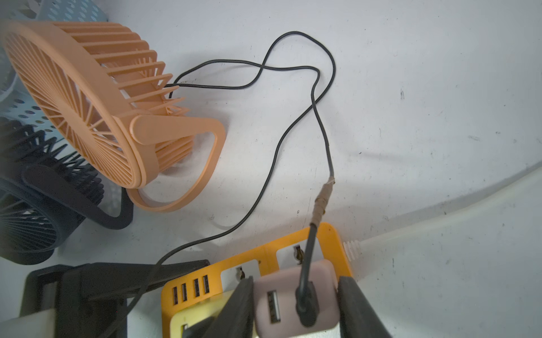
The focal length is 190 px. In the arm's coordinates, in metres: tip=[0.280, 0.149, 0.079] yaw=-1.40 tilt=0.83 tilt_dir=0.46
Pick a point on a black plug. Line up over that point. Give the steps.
Black plug: at (306, 304)
Spot straight below the gripper: (291, 284)
Error right in the image ≈ 0.011 m
Error up in the image ≈ -0.004 m
Image right, in the arm's axes = (cos(yaw), sin(yaw)) = (cos(-1.40), sin(-1.40)) = (0.170, -0.985)
Image up, in the arm's axes = (-sin(yaw), cos(yaw)) = (0.985, 0.170)
Move = error right * image right + error up * image up = 0.011 * (0.170, -0.985) + (-0.004) * (0.985, 0.170) = (-0.002, -0.012) m
Goal = tip + move = (0.280, 0.149) + (-0.002, -0.012) = (0.278, 0.137) m
Distance to move = sqrt((-0.002)^2 + (-0.012)^2) = 0.012 m
Lined up already (within 0.02 m)? 0.012 < 0.02, so yes
